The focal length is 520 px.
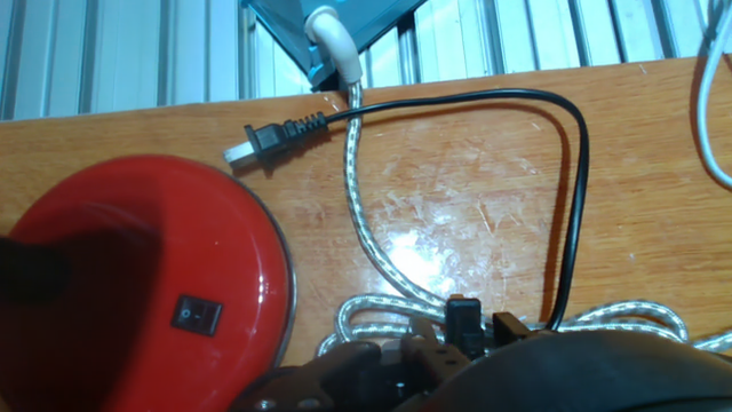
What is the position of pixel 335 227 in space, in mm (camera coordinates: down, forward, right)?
(10, 261, -19)

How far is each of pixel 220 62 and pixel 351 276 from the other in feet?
0.470

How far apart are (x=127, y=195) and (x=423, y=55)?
16.9 centimetres

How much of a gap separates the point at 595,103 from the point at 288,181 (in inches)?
6.50

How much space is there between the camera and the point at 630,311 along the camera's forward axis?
23.7 centimetres

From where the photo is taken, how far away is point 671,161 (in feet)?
0.856

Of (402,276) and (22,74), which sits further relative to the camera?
(22,74)

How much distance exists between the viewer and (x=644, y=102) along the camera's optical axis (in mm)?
270

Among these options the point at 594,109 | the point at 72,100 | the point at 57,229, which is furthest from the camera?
the point at 72,100

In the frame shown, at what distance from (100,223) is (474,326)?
175 millimetres

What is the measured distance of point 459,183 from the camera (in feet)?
0.866

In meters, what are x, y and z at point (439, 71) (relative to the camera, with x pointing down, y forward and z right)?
(-0.075, 0.283, 0.036)

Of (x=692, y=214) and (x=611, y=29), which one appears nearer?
(x=692, y=214)

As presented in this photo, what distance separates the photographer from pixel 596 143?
0.266 meters

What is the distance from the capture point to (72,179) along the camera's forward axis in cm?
25.0

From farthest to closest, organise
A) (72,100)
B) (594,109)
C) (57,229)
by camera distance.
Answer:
(72,100) > (594,109) > (57,229)

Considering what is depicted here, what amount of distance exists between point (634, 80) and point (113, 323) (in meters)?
0.281

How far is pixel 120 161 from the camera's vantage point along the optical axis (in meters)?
0.252

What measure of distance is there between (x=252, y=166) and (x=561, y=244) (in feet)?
0.528

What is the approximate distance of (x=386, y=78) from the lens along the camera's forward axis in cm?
28.5

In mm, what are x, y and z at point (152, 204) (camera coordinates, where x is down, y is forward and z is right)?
(-2, 242, -103)

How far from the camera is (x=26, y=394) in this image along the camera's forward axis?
22.5 centimetres

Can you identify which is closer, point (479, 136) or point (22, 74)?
point (479, 136)
